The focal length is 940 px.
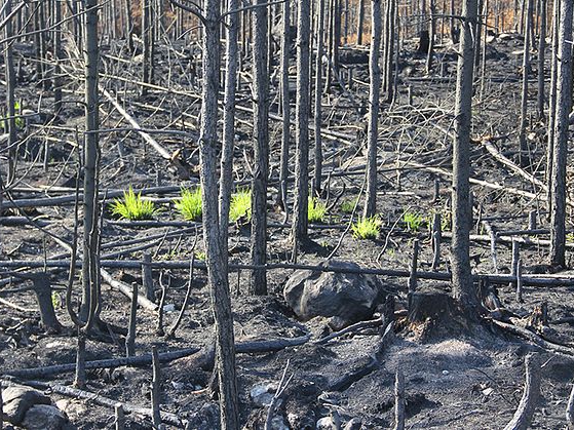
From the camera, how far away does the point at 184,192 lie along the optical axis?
42.8 feet

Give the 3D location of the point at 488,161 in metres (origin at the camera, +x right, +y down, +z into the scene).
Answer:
(3.50, -0.93, 16.31)

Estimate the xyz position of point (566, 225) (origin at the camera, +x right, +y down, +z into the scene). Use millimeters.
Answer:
(3694, 136, 12377)

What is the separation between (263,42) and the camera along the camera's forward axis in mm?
8975

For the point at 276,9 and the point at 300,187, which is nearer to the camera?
the point at 300,187

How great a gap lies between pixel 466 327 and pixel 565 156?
11.5 feet

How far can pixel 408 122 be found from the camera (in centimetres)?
1702

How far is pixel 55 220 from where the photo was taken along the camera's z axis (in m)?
12.2

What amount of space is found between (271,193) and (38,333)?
6428 mm

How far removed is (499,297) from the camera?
934 cm

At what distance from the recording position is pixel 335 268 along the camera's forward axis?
880cm

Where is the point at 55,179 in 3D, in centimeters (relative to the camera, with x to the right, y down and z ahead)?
(-350, -55, 1434)

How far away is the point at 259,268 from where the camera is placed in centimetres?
891

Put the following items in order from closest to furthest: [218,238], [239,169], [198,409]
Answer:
[218,238]
[198,409]
[239,169]

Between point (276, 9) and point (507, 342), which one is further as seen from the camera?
point (276, 9)

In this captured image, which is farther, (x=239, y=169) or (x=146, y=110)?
(x=146, y=110)

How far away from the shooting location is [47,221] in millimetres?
12131

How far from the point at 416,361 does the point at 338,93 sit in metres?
15.2

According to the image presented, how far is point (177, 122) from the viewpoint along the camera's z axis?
1782 centimetres

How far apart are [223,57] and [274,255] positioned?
46.9 feet

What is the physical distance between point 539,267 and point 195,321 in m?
4.10

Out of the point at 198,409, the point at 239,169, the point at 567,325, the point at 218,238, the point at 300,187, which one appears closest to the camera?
the point at 218,238

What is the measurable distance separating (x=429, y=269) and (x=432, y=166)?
19.2 feet
